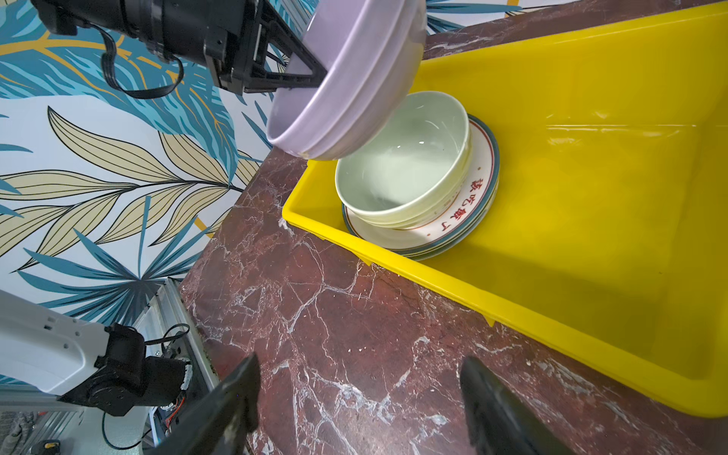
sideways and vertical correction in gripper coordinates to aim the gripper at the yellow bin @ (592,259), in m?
Shift 0.207 metres to the right and 0.039 metres down.
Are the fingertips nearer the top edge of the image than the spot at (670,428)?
Yes.
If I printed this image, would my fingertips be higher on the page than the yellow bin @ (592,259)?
No.
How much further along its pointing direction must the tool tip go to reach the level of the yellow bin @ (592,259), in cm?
About 12.0 centimetres.
